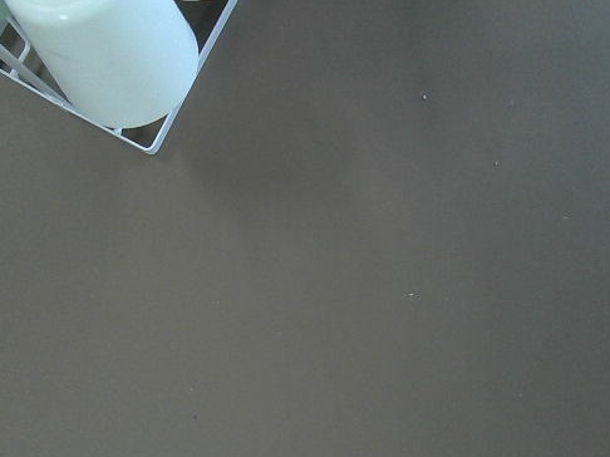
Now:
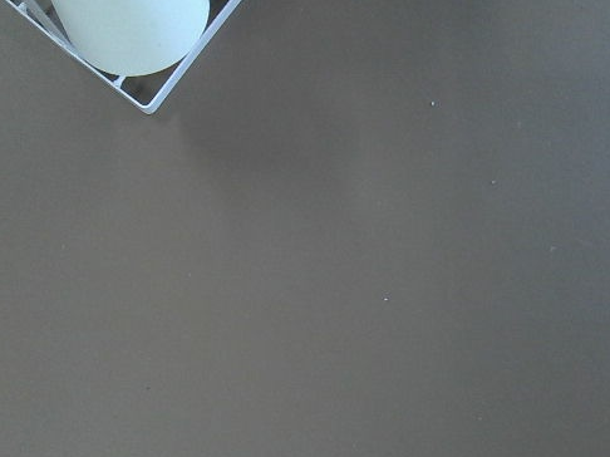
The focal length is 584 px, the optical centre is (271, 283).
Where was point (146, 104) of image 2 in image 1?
[148, 146]
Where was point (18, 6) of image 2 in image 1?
[9, 73]
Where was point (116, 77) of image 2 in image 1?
[116, 127]
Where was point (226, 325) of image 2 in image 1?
[259, 346]
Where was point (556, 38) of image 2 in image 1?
[535, 12]
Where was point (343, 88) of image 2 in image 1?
[334, 97]
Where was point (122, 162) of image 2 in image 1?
[133, 205]
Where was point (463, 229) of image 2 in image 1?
[474, 214]
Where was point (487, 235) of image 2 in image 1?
[498, 216]
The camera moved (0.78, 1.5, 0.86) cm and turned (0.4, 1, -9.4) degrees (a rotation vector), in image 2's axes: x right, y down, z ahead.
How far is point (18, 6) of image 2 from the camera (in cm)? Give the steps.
In image 1: (9, 73)
Lens distortion: small
With the camera's turn undone = (9, 73) rotated by (-0.4, -1, 9.4) degrees = (35, 35)
Shift in y = 35 - 6 = 29 px
Pixels from centre = 35 - 283 = -248 px
Depth = (focal length * move down - pixels from centre * move ahead) / shift = (584 * 1.5 - (-248) * 0.86) / 29 = (876 - (-213.28)) / 29 = 1089.28 / 29 = 37.6 cm
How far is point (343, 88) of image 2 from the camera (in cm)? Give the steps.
In image 1: (334, 97)
Lens distortion: small
With the camera's turn undone = (334, 97) rotated by (-0.4, -1, 9.4) degrees = (353, 114)
Shift in y = 114 - 88 = 26 px
Pixels from centre = 114 - 283 = -169 px
Depth = (focal length * move down - pixels from centre * move ahead) / shift = (584 * 1.5 - (-169) * 0.86) / 26 = (876 - (-145.34)) / 26 = 1021.34 / 26 = 39.3 cm
